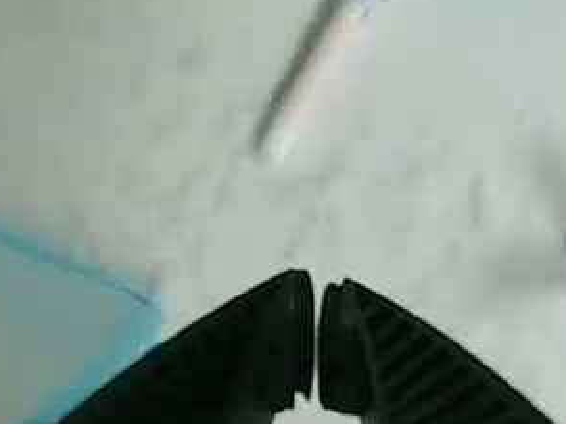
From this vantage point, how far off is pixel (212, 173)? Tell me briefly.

In this image, the depth of pixel (212, 173) is roughly 34.0 centimetres.

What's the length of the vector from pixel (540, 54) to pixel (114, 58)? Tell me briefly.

In the real scene, pixel (540, 54) and pixel (114, 58) are separated by 17.0 centimetres, point to point.

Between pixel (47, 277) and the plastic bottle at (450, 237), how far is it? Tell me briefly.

I don't see the plastic bottle anywhere in the frame.

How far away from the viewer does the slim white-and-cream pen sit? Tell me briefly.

Relative to the camera, the slim white-and-cream pen sits at a depth of 34.4 centimetres.

